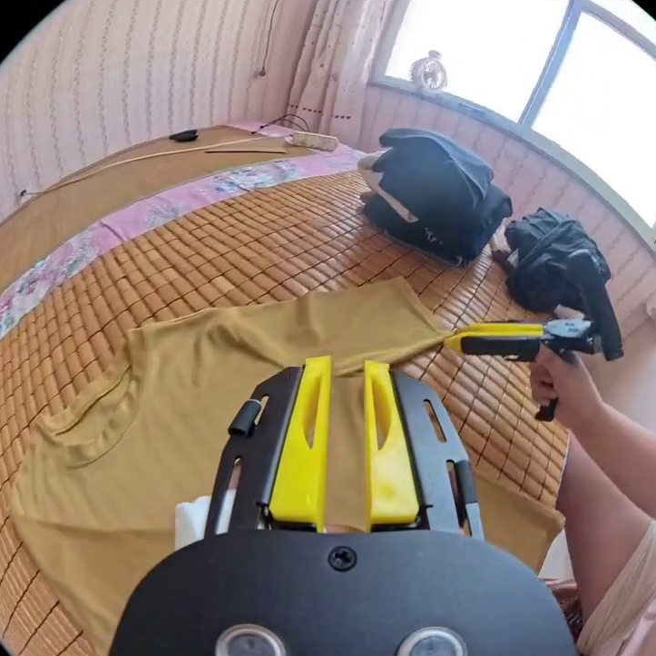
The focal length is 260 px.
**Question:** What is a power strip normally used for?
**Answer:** Plugging in several electrical devices

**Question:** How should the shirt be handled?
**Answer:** Grip it gently by the edges and smooth out wrinkles before folding it.

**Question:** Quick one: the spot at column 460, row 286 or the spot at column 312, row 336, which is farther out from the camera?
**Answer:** The spot at column 460, row 286.

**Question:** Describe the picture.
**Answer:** A mustard-brown shirt lies spread on a bamboo mat while a person holds its sleeve with a yellow-and-black gripper, with dark piles of fabric near a bright window.

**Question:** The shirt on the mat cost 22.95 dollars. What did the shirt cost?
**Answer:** 22.95 dollars

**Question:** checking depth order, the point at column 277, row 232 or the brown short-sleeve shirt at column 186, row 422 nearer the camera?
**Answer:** The brown short-sleeve shirt.

